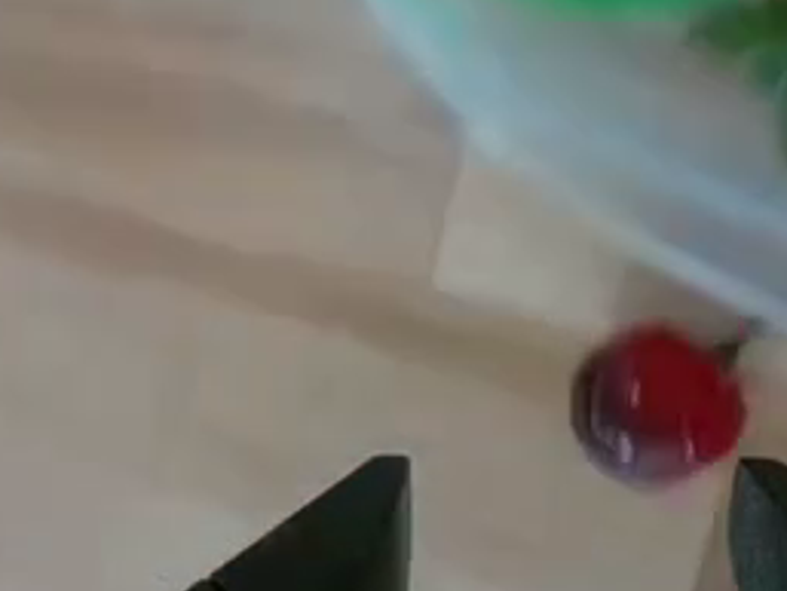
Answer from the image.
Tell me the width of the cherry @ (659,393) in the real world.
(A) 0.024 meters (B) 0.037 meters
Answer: (A)
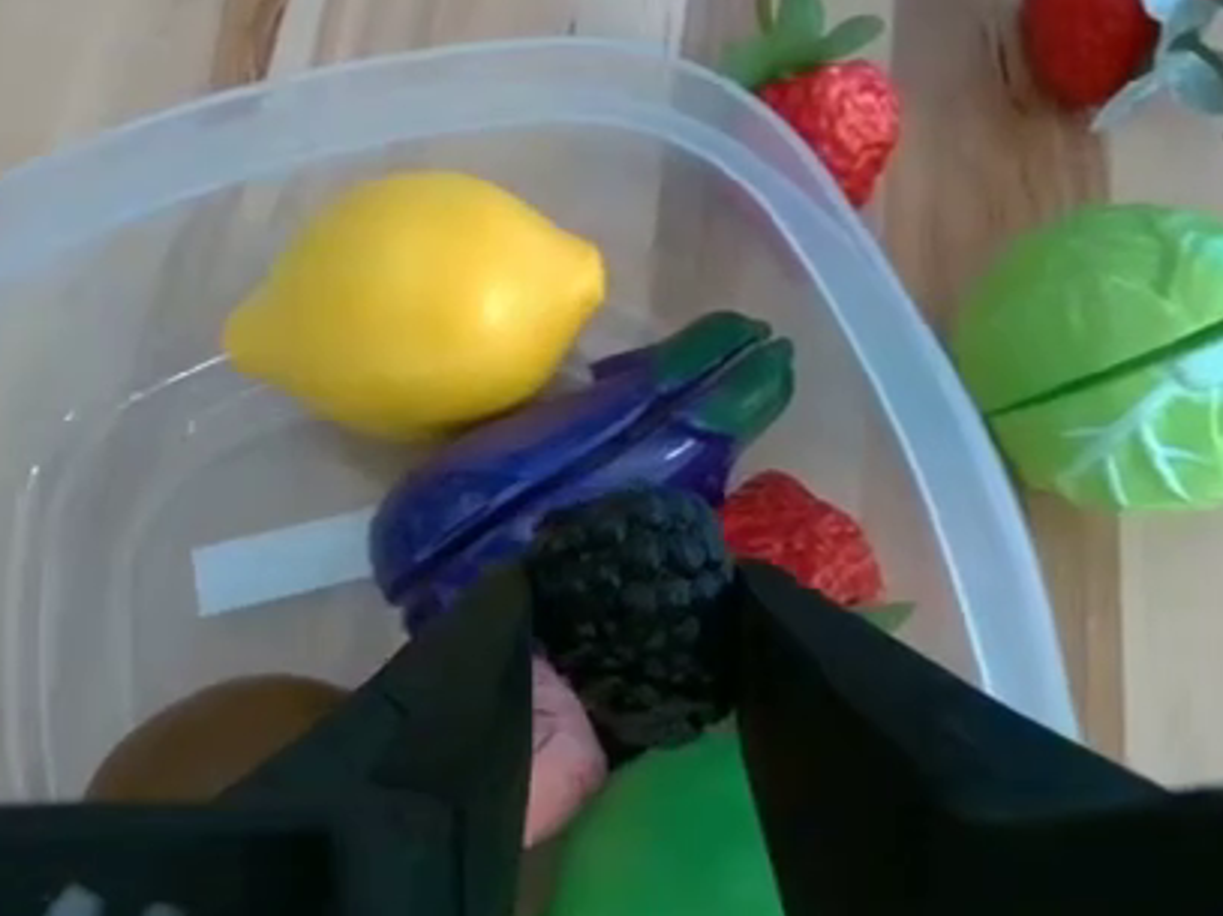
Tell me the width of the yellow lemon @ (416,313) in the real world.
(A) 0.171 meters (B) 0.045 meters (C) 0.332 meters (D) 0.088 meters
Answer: (B)
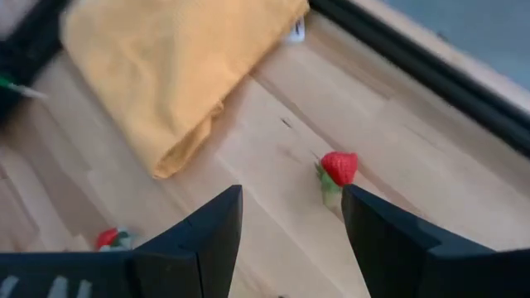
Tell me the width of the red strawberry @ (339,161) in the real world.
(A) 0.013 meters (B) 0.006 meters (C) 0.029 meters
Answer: (C)
